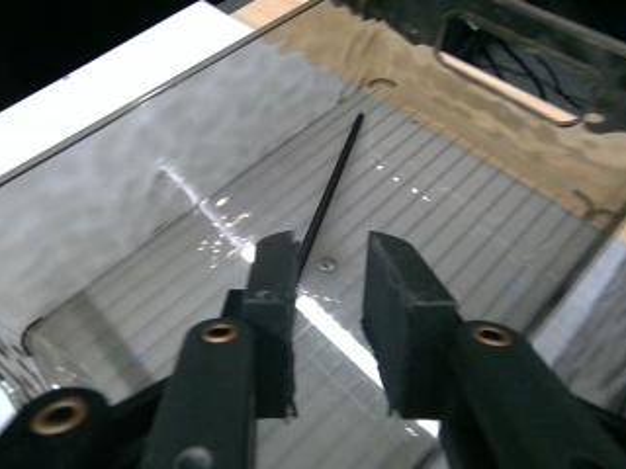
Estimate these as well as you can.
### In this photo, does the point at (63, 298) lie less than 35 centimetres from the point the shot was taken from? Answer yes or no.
Yes

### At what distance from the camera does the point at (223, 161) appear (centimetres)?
21.9 centimetres

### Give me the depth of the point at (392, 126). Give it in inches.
10.1 inches

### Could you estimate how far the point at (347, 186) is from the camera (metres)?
0.232 metres

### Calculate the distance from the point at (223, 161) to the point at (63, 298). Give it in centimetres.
10.2 centimetres

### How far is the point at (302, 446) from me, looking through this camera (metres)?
0.164 metres

